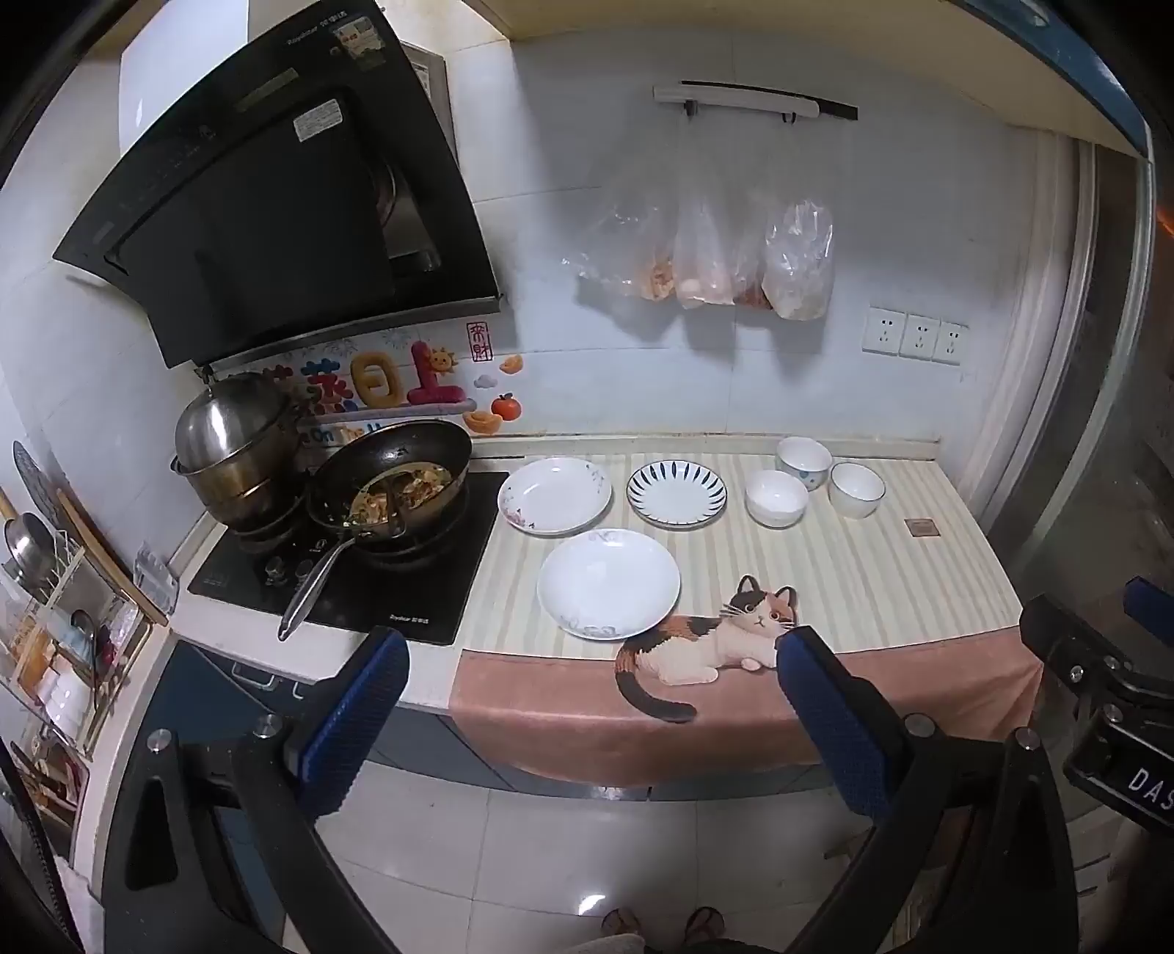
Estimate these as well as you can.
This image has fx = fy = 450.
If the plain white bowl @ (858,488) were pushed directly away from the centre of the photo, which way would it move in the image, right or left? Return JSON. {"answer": "right"}
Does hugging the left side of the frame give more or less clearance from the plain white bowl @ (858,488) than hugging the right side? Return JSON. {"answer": "more"}
